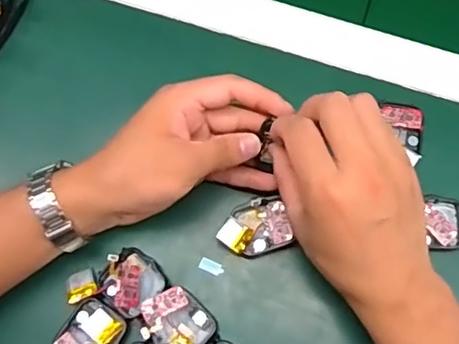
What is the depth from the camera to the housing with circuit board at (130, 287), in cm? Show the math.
Opposite edges: (107, 302), (152, 258)
Real size across the view ≈ 4.3 cm
Size in the image = √((152 − 107)² + (302 − 258)²) = 63 px
Focal length ≈ 560 px
Distance from the camera = focal length × real size / size in the image = 560 × 4.3 / 63 = 38.2 cm
